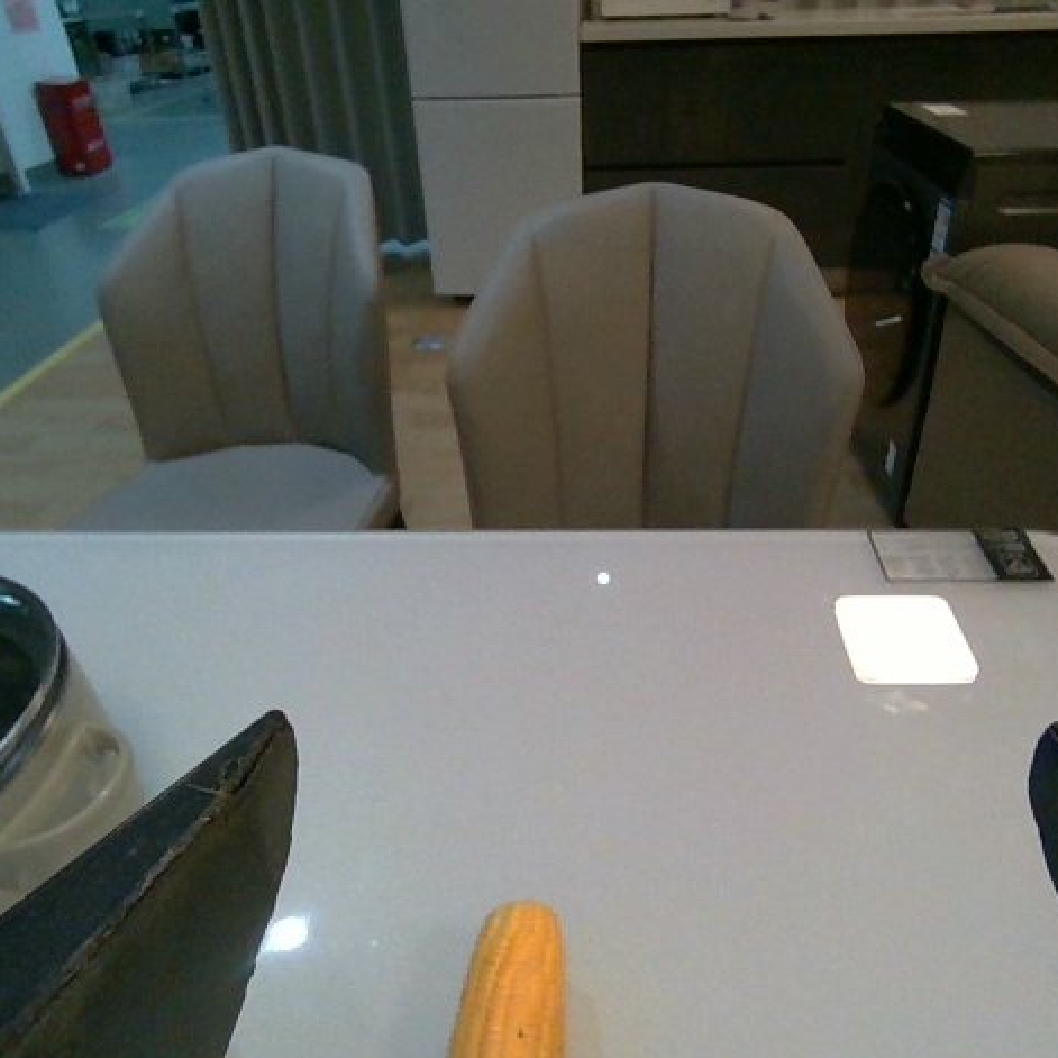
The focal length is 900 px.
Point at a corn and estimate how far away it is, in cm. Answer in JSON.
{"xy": [511, 989], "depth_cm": 37.4}
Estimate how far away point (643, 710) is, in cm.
61.3
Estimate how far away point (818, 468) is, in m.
1.03
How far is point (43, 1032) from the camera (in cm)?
6.0
